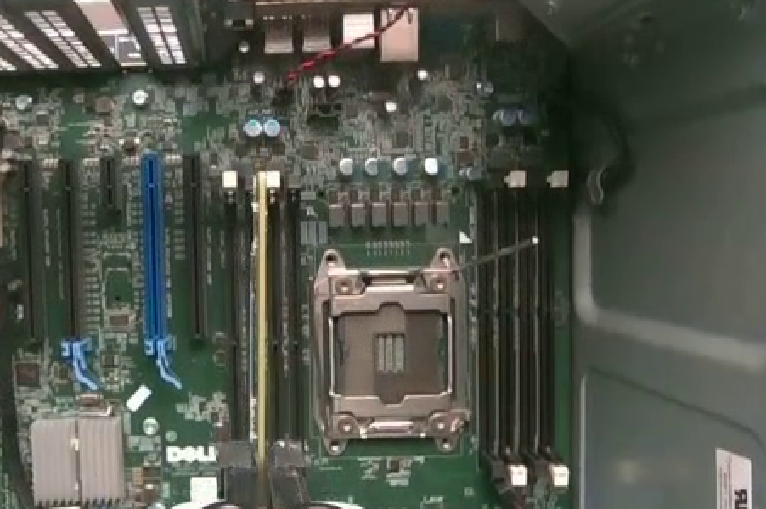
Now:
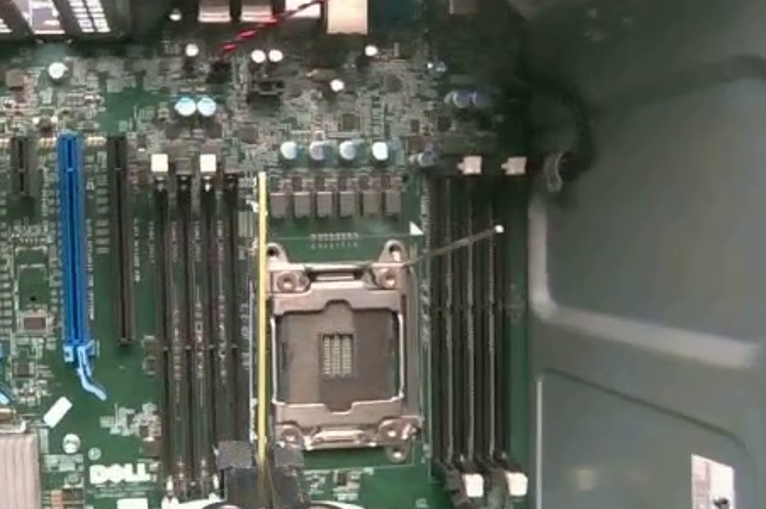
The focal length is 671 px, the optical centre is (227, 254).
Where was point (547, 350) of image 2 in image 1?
[591, 350]
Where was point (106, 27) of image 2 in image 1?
[183, 60]
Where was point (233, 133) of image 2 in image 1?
[296, 151]
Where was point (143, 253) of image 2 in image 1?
[215, 259]
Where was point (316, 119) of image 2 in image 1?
[372, 137]
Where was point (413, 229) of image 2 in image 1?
[462, 238]
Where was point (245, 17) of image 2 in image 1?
[306, 48]
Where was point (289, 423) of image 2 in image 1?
[345, 413]
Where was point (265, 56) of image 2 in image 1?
[325, 82]
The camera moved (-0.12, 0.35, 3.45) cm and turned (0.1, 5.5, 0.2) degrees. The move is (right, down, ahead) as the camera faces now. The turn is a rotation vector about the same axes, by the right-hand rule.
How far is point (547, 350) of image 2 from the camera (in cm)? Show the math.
Match in image 1: (591, 350)
Lens distortion: small
Corrected for the turn = (591, 350) rotated by (-0.1, -5.5, -0.2) degrees = (512, 346)
Disparity in x = 512 - 547 = -35 px
Pixels from centre = 512 - 227 = 285 px
Depth = (focal length · move right - pixels from centre · move ahead) / disparity = (671 · (-0.12) - 285 · 3.45) / (-35) = (-80.52 - 983.25) / (-35) = -1063.77 / (-35) = 30.4 cm
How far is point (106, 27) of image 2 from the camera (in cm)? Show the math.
Match in image 1: (183, 60)
Lens distortion: small
Corrected for the turn = (183, 60) rotated by (-0.1, -5.5, -0.2) degrees = (117, 59)
Disparity in y = 59 - 27 = 32 px
Pixels from centre = 59 - 254 = -195 px
Depth = (focal length · move down - pixels from centre · move ahead) / disparity = (671 · 0.35 - (-195) · 3.45) / 32 = (234.85 - (-672.75)) / 32 = 907.6 / 32 = 28.4 cm
